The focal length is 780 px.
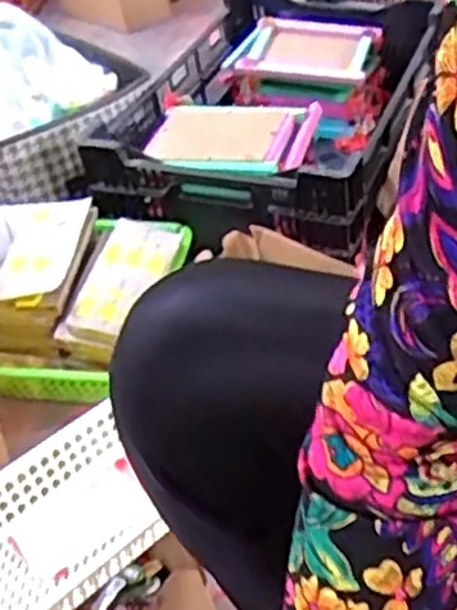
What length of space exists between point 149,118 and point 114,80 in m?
0.088

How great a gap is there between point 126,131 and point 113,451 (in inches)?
28.45

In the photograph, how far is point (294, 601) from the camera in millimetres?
365

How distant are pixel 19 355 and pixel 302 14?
870 mm

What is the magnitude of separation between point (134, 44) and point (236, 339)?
163.2 centimetres

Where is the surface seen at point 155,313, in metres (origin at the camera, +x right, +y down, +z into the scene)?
(-0.037, 0.006, 0.429)

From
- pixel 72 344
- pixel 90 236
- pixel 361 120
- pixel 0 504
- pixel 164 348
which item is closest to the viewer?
pixel 164 348

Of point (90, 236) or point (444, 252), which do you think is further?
point (90, 236)

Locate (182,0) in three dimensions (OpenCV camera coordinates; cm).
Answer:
(-9.9, -74.7, 215.8)

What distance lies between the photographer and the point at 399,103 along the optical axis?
1.261 metres

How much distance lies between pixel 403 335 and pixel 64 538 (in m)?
0.448

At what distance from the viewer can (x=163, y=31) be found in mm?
1989

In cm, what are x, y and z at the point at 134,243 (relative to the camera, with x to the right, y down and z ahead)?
(-12.4, -7.8, 113.1)

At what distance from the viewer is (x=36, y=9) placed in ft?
6.961

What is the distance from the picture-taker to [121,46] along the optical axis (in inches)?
77.30

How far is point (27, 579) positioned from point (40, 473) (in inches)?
3.63

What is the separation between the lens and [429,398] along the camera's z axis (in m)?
0.295

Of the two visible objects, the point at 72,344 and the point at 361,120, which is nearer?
the point at 72,344

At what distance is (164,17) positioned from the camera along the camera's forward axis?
81.31 inches

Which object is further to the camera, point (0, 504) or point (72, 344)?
point (72, 344)

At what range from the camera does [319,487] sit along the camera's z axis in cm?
34.6

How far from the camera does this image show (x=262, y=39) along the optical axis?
152.0cm

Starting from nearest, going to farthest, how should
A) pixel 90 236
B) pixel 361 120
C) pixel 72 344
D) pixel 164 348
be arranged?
pixel 164 348 → pixel 72 344 → pixel 90 236 → pixel 361 120
